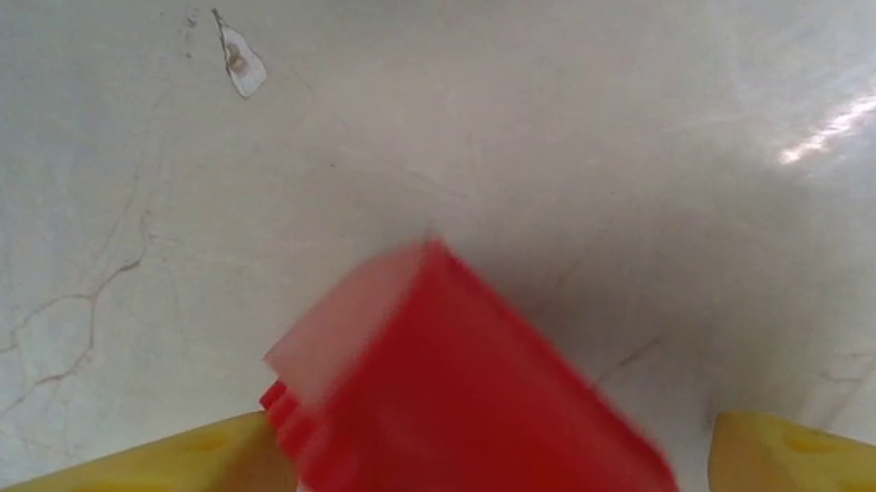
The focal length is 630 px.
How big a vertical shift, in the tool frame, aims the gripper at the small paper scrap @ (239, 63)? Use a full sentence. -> In the gripper's frame, the small paper scrap @ (239, 63) sits relative to its pointing line, up or down, at 5.3 cm up.
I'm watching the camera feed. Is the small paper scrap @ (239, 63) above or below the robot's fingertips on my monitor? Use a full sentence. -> The small paper scrap @ (239, 63) appears above the robot's fingertips in the picture.
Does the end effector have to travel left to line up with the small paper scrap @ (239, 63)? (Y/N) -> Y
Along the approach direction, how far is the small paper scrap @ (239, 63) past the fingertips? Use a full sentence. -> Along the gripper's pointing direction, the small paper scrap @ (239, 63) lies ahead of the fingertips by 1.8 cm.
